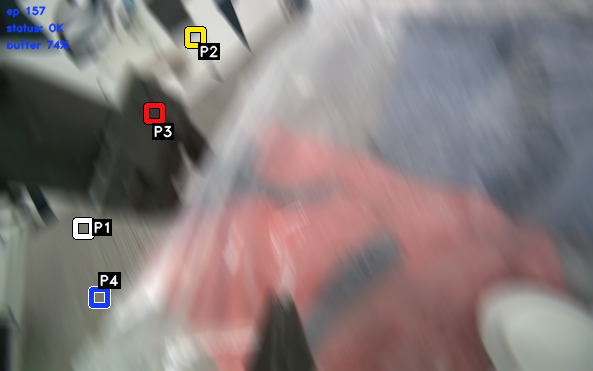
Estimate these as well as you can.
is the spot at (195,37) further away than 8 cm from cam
yes
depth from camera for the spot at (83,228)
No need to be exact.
roughly 33 cm
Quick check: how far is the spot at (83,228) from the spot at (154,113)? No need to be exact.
roughly 34 cm
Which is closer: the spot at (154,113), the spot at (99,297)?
the spot at (154,113)
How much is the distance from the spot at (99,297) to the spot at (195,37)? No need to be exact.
roughly 29 cm
